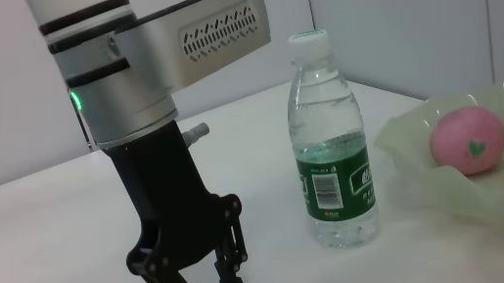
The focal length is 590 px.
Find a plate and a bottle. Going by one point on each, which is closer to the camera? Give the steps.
Plate: at (418, 165), depth ≈ 54.3 cm
Bottle: at (331, 161), depth ≈ 46.2 cm
Depths: 46.2 < 54.3
Answer: bottle
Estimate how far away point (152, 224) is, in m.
0.376
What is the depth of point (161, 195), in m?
0.367
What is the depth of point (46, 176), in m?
0.818
